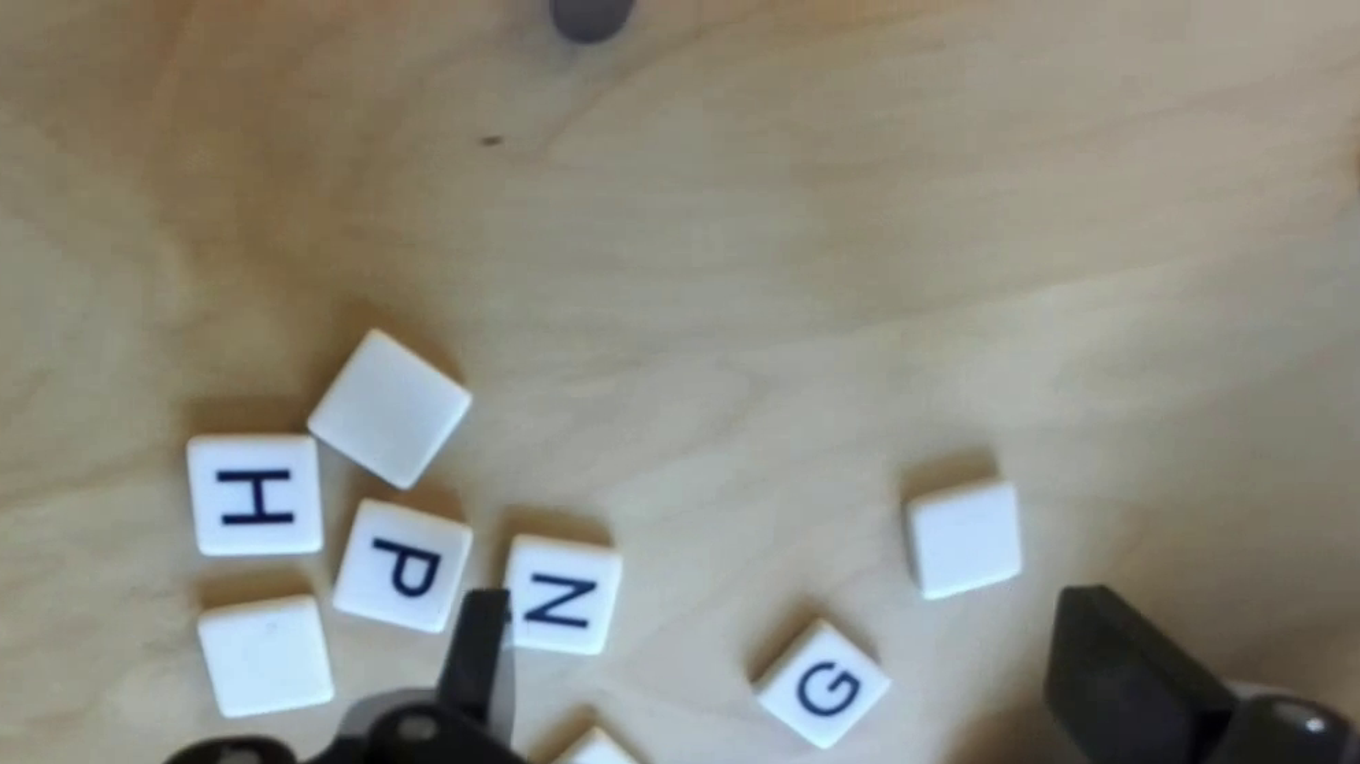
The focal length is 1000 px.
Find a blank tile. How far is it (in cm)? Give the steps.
Pixel: (260, 638)
Opposite edges: (207, 666), (324, 647)
Apparent size = √((324 − 207)² + (666 − 647)²) = 119 px
Physical size ≈ 1.9 cm
Distance from the camera = focal length × physical size ÷ apparent size = 1000 × 1.9 ÷ 119 = 16.0 cm
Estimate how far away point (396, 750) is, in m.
0.111
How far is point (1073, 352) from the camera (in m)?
0.170
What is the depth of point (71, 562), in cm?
15.9
